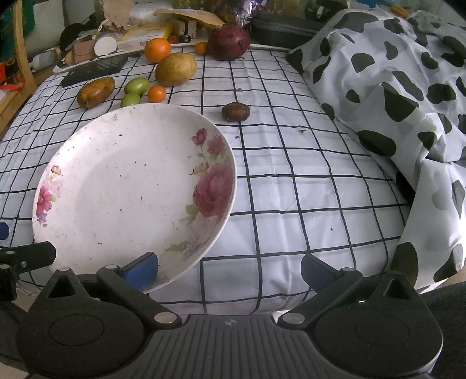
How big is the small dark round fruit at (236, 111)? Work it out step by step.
Physical span: about 3.4 cm
Edge pixels: (221, 111), (250, 111)
Span in pixels = 250 - 221 = 29 px
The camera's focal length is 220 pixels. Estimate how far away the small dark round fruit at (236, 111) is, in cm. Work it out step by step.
Distance = focal length * physical span / span in pixels = 220 * 3.4 / 29 = 25.8 cm
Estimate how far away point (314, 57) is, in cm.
31.9
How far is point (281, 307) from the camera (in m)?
0.16
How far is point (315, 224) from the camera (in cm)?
19.4
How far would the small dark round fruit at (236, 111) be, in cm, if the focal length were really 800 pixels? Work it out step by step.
Distance = focal length * physical span / span in pixels = 800 * 3.4 / 29 = 93.8 cm
